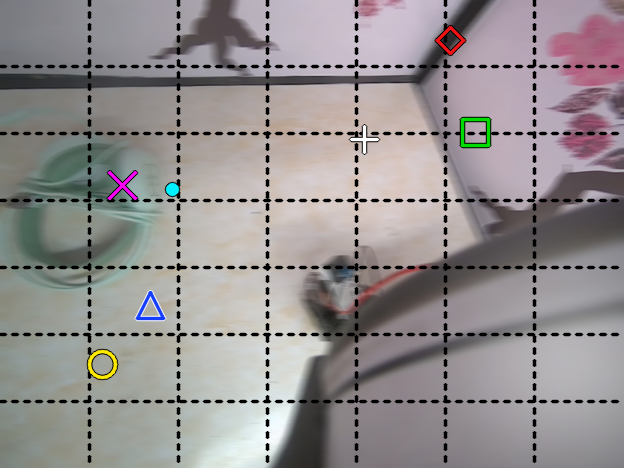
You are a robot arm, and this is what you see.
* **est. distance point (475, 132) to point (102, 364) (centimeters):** 94
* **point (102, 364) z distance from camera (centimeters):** 42
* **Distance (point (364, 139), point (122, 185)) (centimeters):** 52
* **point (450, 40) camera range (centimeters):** 69
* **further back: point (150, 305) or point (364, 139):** point (364, 139)
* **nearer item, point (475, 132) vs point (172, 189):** point (172, 189)
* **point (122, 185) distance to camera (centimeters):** 40
